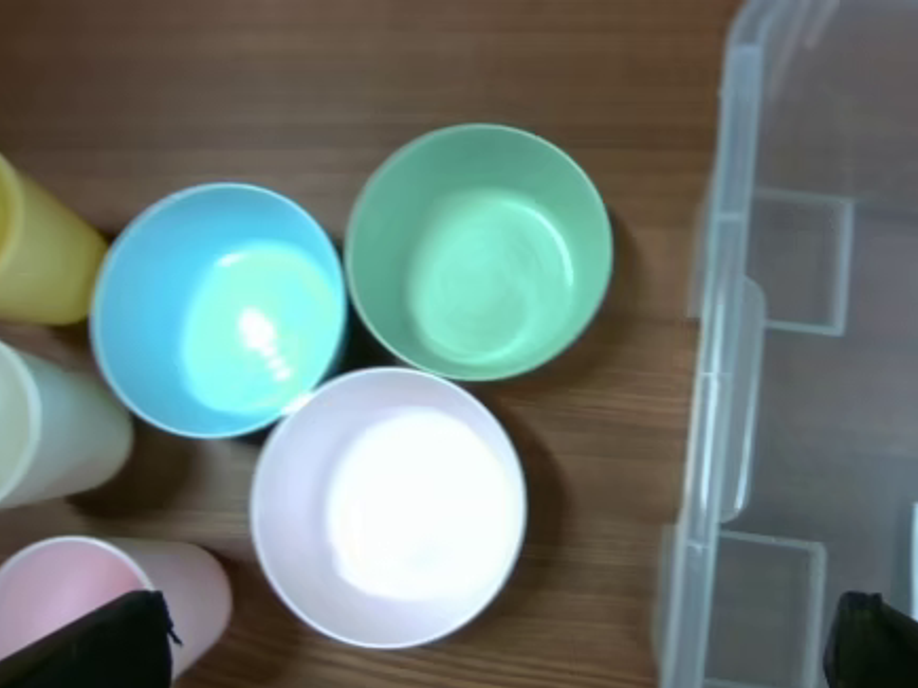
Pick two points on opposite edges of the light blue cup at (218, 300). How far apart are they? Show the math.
True size ≈ 11.8 cm
Opposite edges: (218, 185), (218, 437)
Apparent size = 437 − 185 = 252 px
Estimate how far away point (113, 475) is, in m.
0.346
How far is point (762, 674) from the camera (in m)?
0.317
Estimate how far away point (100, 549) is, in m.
0.285
